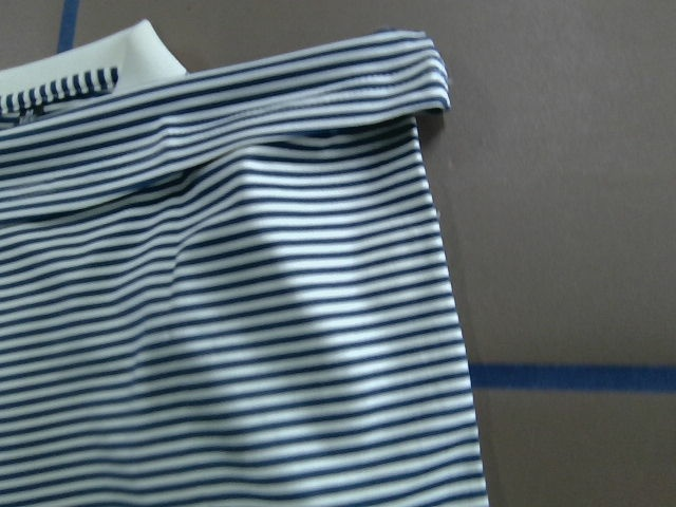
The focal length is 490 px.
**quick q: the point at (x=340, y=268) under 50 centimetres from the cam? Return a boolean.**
true

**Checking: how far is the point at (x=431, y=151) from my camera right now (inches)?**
8.4

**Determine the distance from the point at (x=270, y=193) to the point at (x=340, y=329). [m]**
0.067

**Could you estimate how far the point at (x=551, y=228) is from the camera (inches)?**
7.8

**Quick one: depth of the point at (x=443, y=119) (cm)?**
21.5

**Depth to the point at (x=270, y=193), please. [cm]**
21.6

